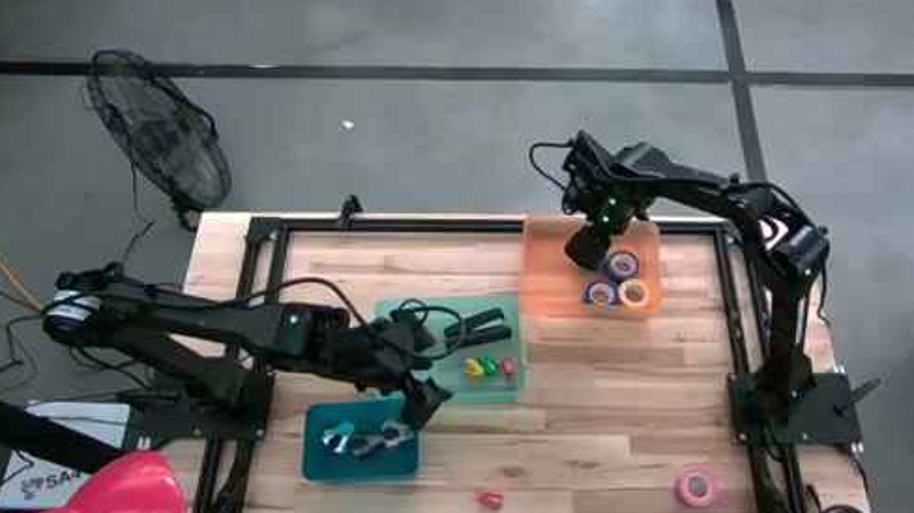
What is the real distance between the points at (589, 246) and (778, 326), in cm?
32.0
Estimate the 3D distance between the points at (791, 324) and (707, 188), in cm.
22.3
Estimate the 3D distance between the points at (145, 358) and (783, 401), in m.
0.919
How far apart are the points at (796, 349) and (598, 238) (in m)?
0.357
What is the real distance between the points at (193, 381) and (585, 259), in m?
0.633
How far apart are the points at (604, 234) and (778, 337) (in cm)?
32.6
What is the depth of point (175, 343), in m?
0.822
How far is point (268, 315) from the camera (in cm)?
68.1
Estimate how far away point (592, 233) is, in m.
1.019
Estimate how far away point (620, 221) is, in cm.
97.0
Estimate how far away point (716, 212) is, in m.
0.782
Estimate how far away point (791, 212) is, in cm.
75.2
